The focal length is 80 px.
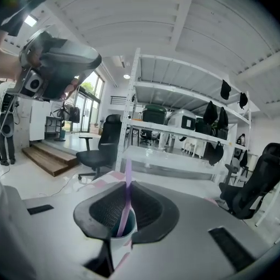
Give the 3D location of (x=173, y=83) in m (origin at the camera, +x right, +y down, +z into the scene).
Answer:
(0.598, -0.966, 1.238)

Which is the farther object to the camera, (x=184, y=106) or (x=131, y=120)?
(x=184, y=106)

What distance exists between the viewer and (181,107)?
125.8 cm

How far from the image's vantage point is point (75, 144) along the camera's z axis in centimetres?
205.8

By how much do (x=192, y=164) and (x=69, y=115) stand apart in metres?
4.210

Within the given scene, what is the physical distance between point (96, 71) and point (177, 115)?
228.16 inches

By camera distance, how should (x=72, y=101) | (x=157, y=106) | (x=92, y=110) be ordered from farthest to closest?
1. (x=92, y=110)
2. (x=72, y=101)
3. (x=157, y=106)

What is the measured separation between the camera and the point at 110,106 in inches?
228.53

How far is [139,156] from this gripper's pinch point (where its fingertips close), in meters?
0.814

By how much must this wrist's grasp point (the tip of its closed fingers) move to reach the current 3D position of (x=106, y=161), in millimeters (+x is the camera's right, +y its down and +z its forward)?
(-433, 237, 951)

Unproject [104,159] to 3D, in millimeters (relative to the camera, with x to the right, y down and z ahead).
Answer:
(-475, 266, 1044)

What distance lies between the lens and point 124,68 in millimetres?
3984

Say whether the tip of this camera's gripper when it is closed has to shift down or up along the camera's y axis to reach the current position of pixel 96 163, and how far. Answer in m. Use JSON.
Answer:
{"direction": "down", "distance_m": 0.237}

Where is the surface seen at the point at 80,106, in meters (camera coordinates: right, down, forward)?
(-3.259, -1.844, 3.696)

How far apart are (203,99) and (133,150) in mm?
1080

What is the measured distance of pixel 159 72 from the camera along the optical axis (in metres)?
0.985

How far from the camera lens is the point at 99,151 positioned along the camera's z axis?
130.6 centimetres

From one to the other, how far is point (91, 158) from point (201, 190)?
6.038 ft

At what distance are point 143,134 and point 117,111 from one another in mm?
2617

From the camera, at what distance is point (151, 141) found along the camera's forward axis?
5247 millimetres

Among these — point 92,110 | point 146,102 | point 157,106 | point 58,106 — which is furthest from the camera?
point 92,110

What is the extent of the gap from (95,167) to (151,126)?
0.815 metres

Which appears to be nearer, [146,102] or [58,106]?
[146,102]

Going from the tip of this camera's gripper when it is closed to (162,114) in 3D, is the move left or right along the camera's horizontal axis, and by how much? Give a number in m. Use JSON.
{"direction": "right", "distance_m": 0.283}

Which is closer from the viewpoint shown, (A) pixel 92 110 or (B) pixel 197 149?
(B) pixel 197 149

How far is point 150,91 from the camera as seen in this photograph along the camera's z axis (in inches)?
35.15

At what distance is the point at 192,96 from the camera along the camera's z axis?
76.9cm
